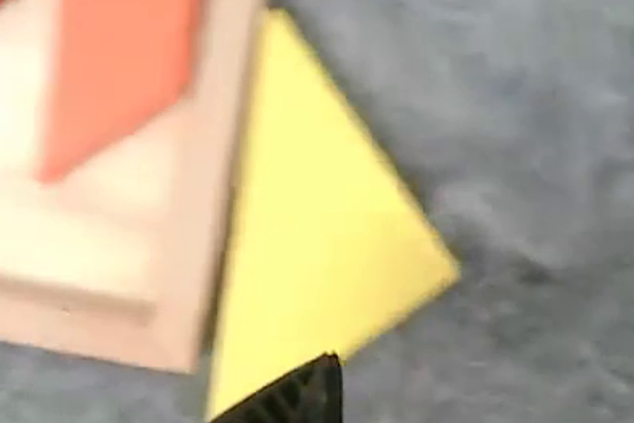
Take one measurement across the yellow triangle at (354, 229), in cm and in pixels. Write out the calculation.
Real size ≈ 4.5 cm
Edges: (234, 213), (441, 242)
Size in the image = √((441 − 234)² + (242 − 213)²) = 209 px
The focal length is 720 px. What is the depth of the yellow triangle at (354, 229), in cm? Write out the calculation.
Depth = focal length × real size / size in the image = 720 × 4.5 / 209 = 15.5 cm
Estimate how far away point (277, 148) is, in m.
0.155
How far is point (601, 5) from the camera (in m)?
0.165
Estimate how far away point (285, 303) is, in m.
0.158
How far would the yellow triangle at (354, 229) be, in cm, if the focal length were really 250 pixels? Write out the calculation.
Depth = focal length × real size / size in the image = 250 × 4.5 / 209 = 5.4 cm
